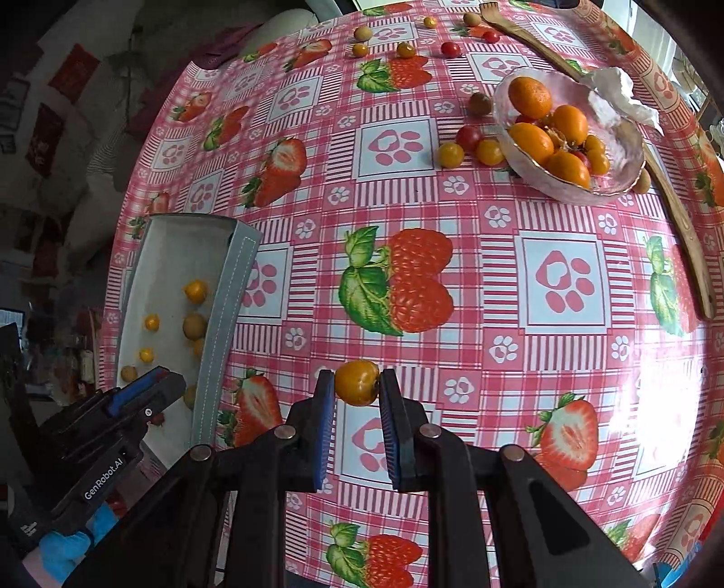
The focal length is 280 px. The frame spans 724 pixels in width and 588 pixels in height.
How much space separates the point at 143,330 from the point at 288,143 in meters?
0.32

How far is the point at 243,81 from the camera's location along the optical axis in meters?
0.34

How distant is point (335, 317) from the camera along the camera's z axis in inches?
8.42

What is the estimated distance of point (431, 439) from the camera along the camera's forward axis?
0.241 ft

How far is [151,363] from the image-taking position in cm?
29.6

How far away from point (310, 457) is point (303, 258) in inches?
7.29

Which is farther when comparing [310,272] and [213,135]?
[213,135]

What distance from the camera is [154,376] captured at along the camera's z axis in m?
0.17

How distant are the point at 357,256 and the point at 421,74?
225 millimetres

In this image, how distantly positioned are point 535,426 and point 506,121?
0.23 m

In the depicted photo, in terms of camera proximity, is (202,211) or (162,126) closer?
(202,211)

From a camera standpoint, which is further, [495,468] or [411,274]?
[411,274]

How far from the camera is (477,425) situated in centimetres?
16.6

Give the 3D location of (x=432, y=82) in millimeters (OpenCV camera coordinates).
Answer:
(81, -236, 210)

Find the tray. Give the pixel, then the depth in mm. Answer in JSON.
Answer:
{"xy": [226, 316], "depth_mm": 234}

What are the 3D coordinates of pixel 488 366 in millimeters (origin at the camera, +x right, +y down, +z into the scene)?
(90, 38, 169)

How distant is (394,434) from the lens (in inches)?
3.13

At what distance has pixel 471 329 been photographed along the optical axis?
177 mm
